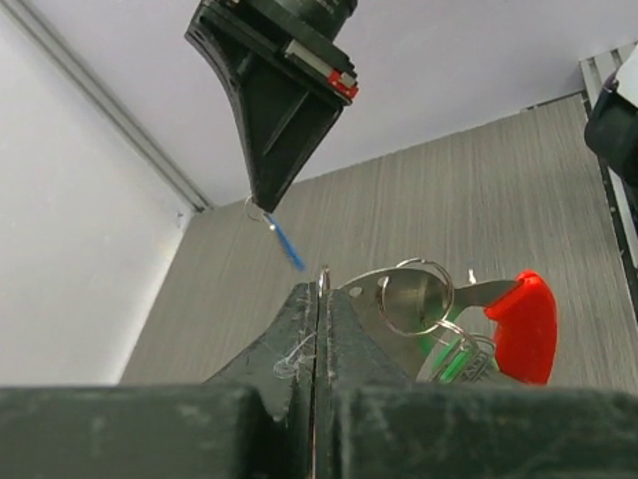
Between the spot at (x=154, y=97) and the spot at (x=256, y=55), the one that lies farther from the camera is the spot at (x=154, y=97).
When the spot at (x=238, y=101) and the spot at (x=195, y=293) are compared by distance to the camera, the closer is the spot at (x=238, y=101).
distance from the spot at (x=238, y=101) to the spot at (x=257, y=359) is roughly 25cm
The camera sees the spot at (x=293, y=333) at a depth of 11cm.
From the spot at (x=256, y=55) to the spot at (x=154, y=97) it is 68cm.
